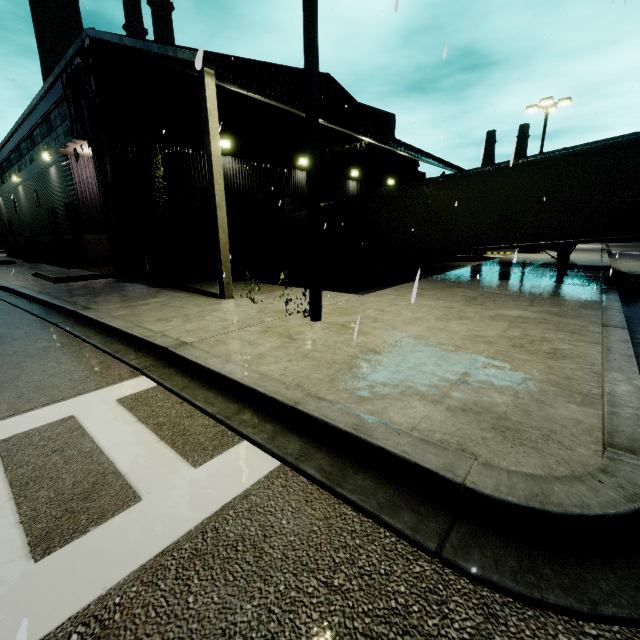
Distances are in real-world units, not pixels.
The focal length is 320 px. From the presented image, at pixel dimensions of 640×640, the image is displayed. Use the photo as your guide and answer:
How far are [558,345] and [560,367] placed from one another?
3.16ft

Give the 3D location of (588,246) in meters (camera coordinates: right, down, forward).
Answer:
(28.06, -7.68, 33.44)

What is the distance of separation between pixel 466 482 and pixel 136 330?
5615 millimetres

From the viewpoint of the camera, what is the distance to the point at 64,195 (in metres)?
15.5

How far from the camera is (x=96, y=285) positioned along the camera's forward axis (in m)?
11.3

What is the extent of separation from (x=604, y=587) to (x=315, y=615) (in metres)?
1.55

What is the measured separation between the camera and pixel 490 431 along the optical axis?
108 inches

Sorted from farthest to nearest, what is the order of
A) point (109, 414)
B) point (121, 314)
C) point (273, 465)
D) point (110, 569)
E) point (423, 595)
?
point (121, 314), point (109, 414), point (273, 465), point (110, 569), point (423, 595)

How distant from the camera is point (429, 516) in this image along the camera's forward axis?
2.15 m

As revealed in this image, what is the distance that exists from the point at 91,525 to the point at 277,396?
1.71 m

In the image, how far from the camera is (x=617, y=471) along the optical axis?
223cm

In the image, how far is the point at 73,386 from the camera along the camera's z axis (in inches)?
167

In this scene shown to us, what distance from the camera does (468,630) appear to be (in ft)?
5.23

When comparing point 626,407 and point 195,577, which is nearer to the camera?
point 195,577

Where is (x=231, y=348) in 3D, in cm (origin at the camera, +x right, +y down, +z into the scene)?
(-134, 43, 483)

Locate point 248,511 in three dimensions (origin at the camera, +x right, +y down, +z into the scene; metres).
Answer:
(-0.51, 1.37, 2.30)

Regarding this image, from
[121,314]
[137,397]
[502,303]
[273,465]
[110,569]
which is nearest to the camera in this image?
[110,569]

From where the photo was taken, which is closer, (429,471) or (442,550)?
(442,550)

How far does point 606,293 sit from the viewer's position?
27.8 ft

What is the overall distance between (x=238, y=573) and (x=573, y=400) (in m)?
3.38

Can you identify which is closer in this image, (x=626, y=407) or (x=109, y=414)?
(x=626, y=407)

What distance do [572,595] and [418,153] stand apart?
662 inches

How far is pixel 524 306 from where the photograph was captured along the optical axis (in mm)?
7250
